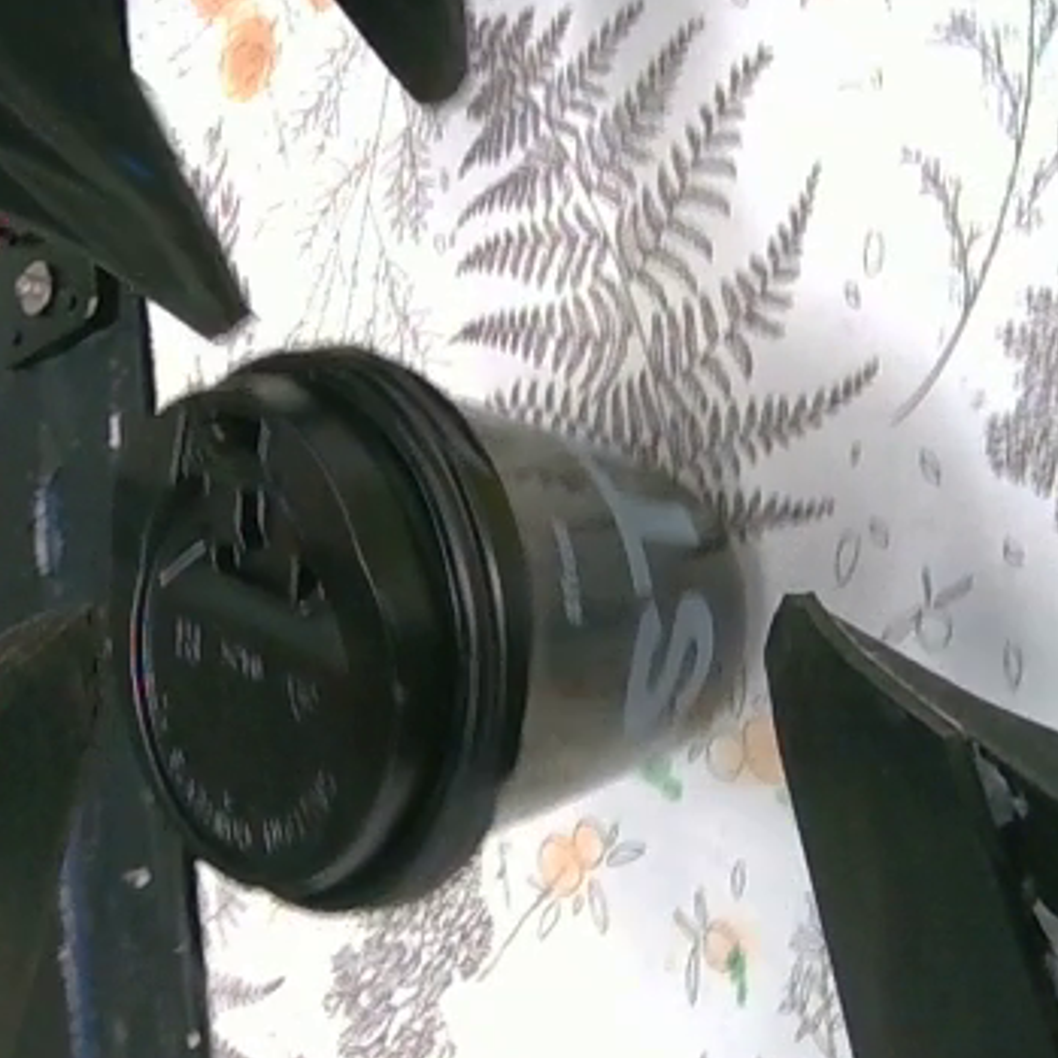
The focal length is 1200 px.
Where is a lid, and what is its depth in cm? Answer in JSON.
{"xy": [295, 641], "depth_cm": 17.6}
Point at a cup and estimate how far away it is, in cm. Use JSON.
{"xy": [416, 616], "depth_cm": 15.8}
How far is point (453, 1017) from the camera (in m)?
0.29
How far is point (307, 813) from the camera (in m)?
0.17
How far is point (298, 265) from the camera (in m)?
0.35
